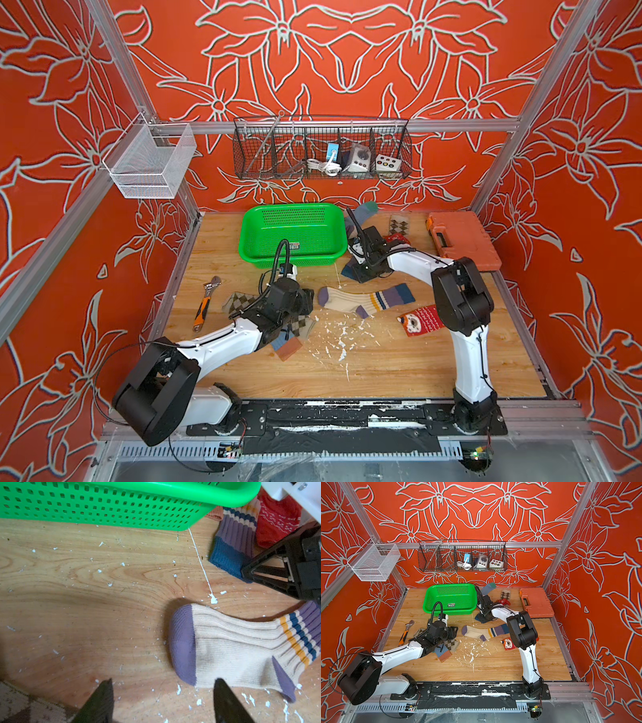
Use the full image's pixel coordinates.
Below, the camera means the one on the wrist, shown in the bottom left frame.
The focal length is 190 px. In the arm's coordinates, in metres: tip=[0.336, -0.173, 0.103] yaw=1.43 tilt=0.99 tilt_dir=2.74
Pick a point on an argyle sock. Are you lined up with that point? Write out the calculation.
Argyle sock: pixel (6, 699)
Where the gripper would land if it went straight down: (126, 686)
Error right in the image ≈ -0.087 m
Error up in the image ≈ -0.007 m
Image right, in the arm's axes = (cos(yaw), sin(yaw)) = (cos(1.43), sin(1.43)) = (0.140, 0.990)
Image up, in the arm's axes = (-sin(yaw), cos(yaw)) = (-0.990, 0.140)
Move = error right · image right + error up · image up = -0.087 · (0.140, 0.990) + (-0.007) · (-0.990, 0.140) = (-0.005, -0.087) m
New position = tip + move = (0.336, -0.173) + (-0.005, -0.087) = (0.331, -0.260) m
Distance to move = √((-0.005)² + (-0.087)²) = 0.087 m
Lined up (within 0.02 m)? 0.087 ≥ 0.02, so no
